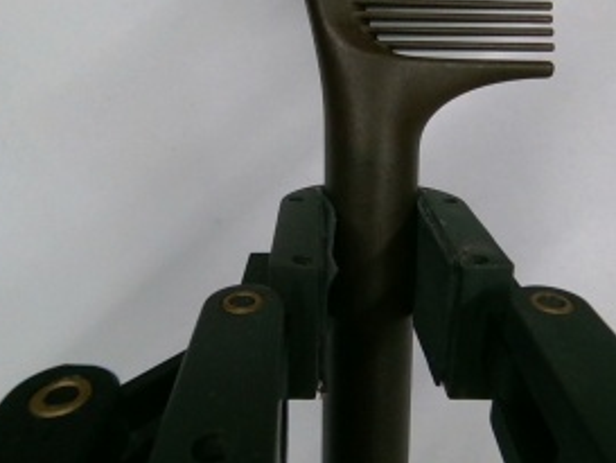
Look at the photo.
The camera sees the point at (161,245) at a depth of 22 centimetres.
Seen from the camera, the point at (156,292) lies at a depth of 21 centimetres.
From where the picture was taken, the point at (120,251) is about 22 centimetres away.
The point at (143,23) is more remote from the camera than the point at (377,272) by 16 centimetres.
